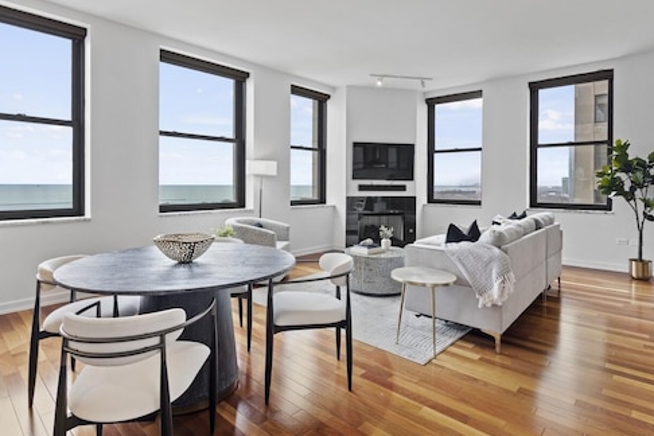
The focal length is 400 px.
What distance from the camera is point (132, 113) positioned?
14.0 feet

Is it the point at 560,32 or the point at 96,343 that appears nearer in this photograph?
the point at 96,343

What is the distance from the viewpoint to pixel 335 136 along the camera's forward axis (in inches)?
269

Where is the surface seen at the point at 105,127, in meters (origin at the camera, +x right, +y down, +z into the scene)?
(-2.30, -0.95, 4.07)

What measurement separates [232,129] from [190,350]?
427cm

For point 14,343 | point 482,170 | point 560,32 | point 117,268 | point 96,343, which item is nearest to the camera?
point 96,343

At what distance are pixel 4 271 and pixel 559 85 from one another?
23.1 feet

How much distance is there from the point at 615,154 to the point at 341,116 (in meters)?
3.93

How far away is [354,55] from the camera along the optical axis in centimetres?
515

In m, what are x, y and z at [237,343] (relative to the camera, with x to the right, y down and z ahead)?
(-0.67, 0.93, 3.00)

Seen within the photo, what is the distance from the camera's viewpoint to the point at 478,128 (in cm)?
668

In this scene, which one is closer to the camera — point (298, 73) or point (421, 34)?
point (421, 34)

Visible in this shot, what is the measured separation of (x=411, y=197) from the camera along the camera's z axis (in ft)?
22.8

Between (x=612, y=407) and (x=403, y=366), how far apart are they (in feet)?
3.73

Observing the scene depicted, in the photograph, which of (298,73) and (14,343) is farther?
(298,73)

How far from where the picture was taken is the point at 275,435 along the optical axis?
6.31ft

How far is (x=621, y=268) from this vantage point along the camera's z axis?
529cm

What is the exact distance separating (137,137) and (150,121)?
0.79 ft

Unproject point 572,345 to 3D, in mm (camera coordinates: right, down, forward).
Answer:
(1819, 935, 2988)

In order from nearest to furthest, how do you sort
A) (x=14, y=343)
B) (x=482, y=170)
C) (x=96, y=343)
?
(x=96, y=343) < (x=14, y=343) < (x=482, y=170)

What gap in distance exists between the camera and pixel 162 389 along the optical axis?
55.1 inches

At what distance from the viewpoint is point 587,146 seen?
18.4 ft

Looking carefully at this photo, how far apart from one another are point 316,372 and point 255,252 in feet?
2.79
